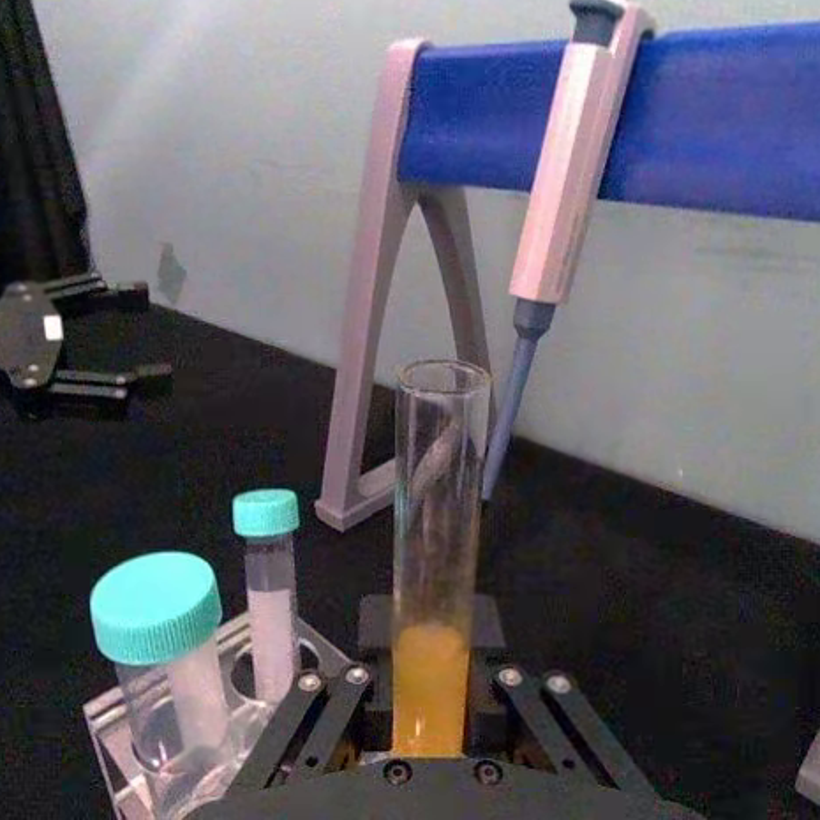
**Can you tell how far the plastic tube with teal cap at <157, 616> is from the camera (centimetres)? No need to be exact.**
18

